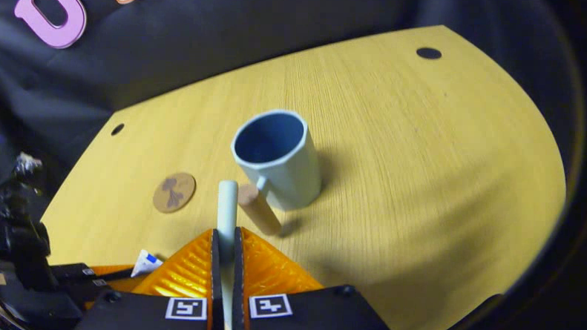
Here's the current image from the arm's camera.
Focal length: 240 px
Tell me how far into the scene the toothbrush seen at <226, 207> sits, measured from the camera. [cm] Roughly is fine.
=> 15 cm.
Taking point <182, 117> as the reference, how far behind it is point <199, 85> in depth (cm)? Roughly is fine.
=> Something like 9 cm.
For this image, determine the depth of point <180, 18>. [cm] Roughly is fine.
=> 40 cm.
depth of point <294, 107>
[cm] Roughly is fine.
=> 41 cm, roughly.
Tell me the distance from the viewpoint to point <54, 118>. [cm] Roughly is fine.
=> 47 cm or so.
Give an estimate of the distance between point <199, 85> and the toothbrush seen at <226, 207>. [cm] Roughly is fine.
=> About 56 cm, straight-line.
